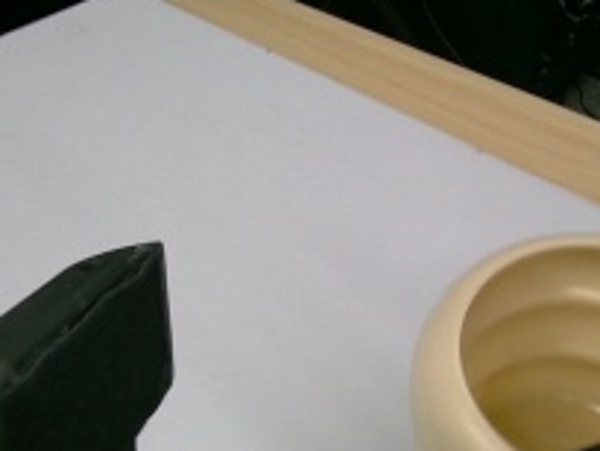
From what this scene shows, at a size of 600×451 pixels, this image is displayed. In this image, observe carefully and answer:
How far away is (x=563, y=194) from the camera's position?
337 mm

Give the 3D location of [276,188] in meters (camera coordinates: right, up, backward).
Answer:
(-0.012, 0.021, -0.377)

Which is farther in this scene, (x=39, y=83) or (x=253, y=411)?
(x=39, y=83)

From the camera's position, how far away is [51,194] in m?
0.406

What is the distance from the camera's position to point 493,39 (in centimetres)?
142.7

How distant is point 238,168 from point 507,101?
0.661 ft

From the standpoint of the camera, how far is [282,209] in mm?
364

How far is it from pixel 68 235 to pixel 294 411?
17.7 cm

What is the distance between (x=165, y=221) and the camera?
37.3 cm

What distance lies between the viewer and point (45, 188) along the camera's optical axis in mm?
410

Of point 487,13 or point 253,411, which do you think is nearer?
point 253,411

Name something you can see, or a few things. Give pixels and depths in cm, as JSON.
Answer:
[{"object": "cream pot", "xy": [598, 411], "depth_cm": 20.7}]

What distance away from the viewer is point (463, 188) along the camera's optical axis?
1.158 ft

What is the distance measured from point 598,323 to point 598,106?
60.42 inches

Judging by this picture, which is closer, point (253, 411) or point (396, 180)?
point (253, 411)

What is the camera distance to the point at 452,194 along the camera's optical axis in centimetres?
35.0

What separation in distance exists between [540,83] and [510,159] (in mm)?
1185

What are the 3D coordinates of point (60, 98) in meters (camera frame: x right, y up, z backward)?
(-0.168, 0.091, -0.485)
